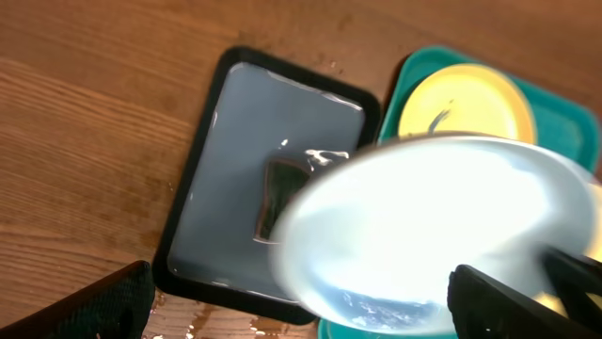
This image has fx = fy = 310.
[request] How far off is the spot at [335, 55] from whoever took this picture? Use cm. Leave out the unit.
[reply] 37.7
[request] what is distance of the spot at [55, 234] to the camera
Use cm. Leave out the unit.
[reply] 33.1
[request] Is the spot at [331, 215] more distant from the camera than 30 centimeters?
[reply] No.
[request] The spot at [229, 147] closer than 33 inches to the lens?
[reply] Yes.
